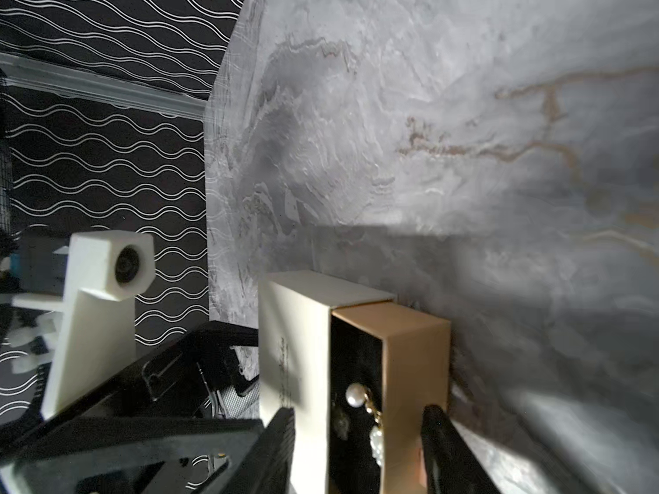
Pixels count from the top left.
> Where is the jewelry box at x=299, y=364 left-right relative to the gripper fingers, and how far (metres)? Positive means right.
-0.030
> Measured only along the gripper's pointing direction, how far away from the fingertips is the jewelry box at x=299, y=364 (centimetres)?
4.0
